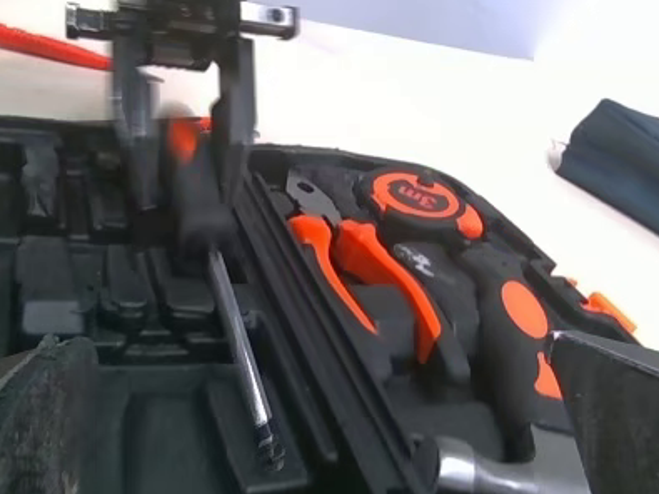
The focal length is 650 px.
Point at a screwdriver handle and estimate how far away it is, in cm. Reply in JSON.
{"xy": [516, 326], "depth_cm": 25.5}
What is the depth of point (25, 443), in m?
0.07
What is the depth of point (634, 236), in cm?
47.1
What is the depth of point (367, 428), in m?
0.20
